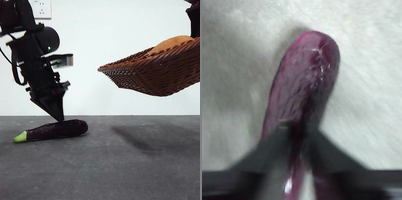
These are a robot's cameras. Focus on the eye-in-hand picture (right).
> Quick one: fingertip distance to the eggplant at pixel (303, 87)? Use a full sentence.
The eggplant at pixel (303, 87) is located 25 mm from the end effector's fingertips.
